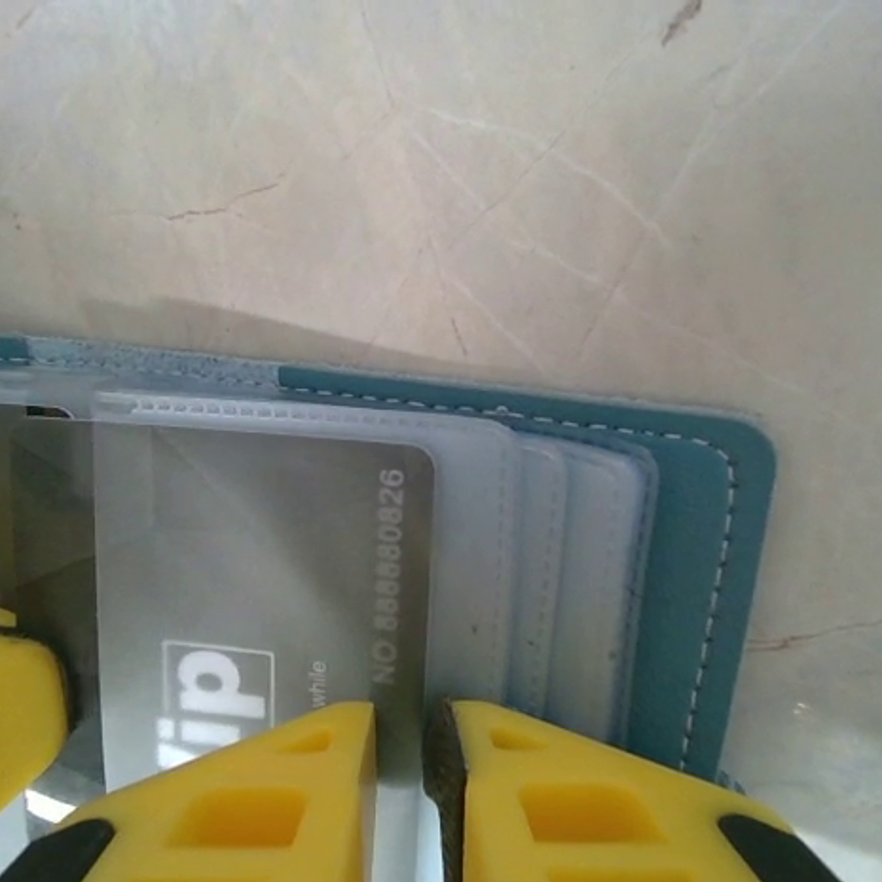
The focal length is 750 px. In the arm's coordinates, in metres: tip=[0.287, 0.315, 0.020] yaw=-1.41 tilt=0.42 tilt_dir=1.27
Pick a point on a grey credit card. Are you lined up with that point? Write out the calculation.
Grey credit card: at (264, 560)
Where the gripper would land: (412, 738)
Offset right in the image ≈ -0.017 m
Offset up in the image ≈ 0.023 m
Image right, in the arm's axes = (cos(yaw), sin(yaw)) = (cos(-1.41), sin(-1.41)) = (0.160, -0.987)
Image up, in the arm's axes = (-sin(yaw), cos(yaw)) = (0.987, 0.160)
Move = offset right * image right + offset up * image up = -0.017 * (0.160, -0.987) + 0.023 * (0.987, 0.160) = (0.020, 0.020) m
Goal = tip + move = (0.287, 0.315) + (0.020, 0.020) = (0.307, 0.335) m
Length of the move = sqrt(0.020^2 + 0.020^2) = 0.028 m
Lined up (within 0.02 m)? 0.028 >= 0.02, so no
